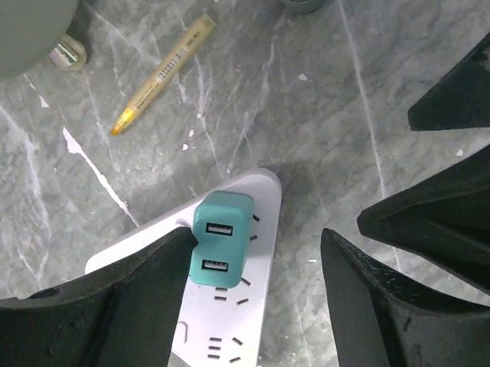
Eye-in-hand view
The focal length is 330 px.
In image coordinates where y increases downward, which object has the smaller y value: the white socket strip or the teal plug?
The teal plug.
If a banner gradually covered the image from the top down, which of the teal plug or the white socket strip would be hidden first?
The teal plug.
